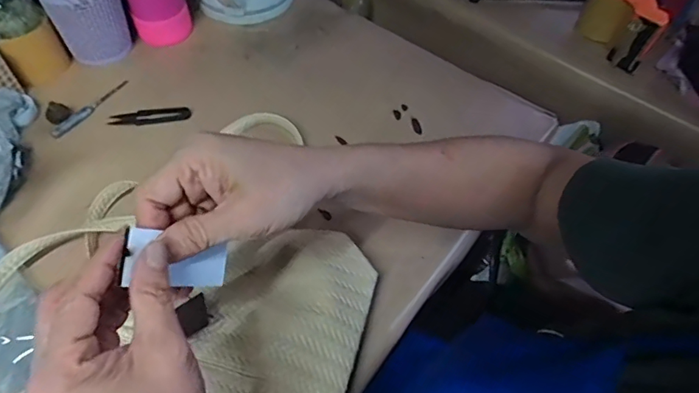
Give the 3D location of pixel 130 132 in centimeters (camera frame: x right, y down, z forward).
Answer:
(-27.2, -8.0, 60.8)

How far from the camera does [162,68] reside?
680 millimetres

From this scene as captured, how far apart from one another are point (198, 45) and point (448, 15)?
0.41 metres

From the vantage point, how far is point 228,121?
628 mm

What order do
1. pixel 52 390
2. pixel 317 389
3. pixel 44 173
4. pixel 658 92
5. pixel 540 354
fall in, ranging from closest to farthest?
pixel 52 390, pixel 540 354, pixel 317 389, pixel 44 173, pixel 658 92

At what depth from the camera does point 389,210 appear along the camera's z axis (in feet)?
1.19

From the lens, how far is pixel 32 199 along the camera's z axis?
0.54 metres

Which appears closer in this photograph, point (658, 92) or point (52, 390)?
point (52, 390)

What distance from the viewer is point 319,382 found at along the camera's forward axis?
0.40m

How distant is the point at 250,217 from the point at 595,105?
681 millimetres

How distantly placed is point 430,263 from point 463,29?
1.557 feet

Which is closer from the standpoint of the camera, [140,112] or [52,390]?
[52,390]

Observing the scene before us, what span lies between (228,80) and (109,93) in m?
0.15

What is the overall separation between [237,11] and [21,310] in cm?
48.3

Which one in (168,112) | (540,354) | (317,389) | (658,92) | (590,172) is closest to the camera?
(540,354)

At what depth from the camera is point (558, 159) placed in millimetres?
392

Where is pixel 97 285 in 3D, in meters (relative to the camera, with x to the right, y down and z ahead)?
(-0.127, 0.045, 0.246)

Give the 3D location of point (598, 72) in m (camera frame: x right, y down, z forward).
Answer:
(0.383, -0.191, 0.752)

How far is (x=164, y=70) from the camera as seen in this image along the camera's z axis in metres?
0.68

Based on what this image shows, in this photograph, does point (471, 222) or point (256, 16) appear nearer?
point (471, 222)

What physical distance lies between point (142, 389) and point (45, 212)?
1.271ft

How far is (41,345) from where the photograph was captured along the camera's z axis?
22.9cm

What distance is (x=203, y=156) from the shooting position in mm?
273
